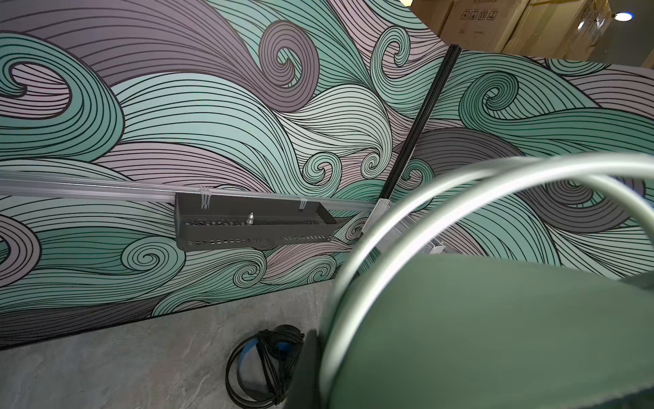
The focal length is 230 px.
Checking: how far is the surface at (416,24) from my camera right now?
approx. 25.8 in
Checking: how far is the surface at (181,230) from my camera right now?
approx. 17.7 in
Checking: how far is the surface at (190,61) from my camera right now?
approx. 17.5 in
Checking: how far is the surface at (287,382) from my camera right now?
approx. 23.0 in
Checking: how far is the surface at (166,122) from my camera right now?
approx. 18.6 in
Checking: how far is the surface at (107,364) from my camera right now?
approx. 21.4 in
